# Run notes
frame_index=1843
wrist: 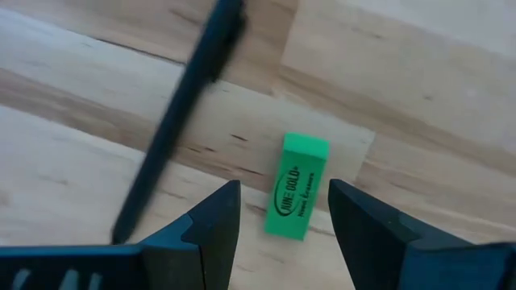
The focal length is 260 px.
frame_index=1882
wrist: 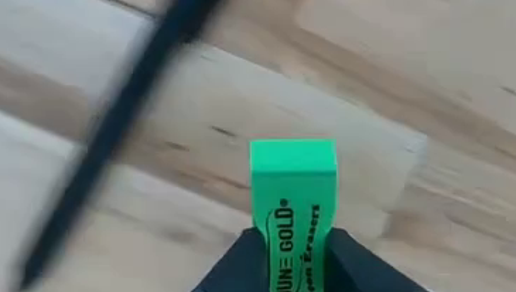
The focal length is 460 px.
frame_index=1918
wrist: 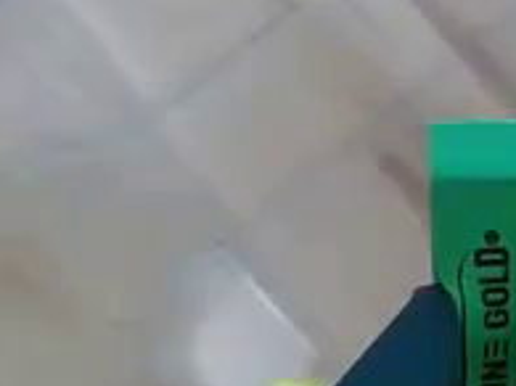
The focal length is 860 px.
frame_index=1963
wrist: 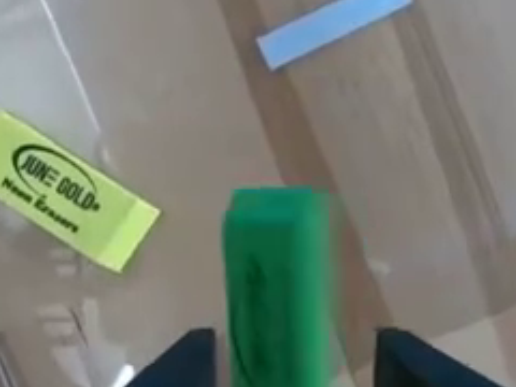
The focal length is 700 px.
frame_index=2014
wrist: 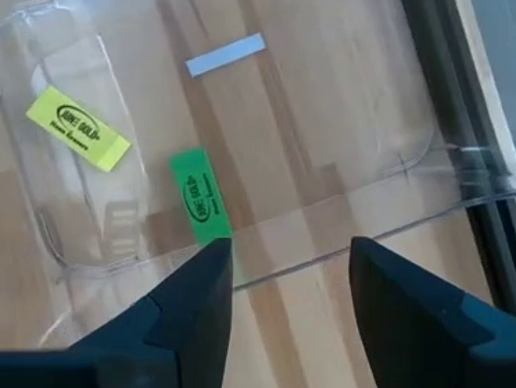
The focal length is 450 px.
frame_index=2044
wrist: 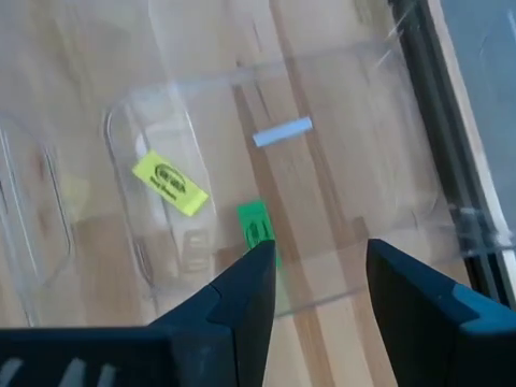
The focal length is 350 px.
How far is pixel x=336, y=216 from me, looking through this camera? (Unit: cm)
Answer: 25.4 centimetres.
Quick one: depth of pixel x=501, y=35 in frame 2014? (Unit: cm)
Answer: 27.0 centimetres.
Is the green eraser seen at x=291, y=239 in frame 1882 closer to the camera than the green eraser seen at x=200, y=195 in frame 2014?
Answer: Yes.
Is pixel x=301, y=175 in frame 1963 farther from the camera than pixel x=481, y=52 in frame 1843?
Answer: Yes.
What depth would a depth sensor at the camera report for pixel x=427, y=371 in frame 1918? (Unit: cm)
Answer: 7.9 centimetres.
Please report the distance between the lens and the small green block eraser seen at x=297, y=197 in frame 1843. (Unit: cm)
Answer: 11.7 centimetres.
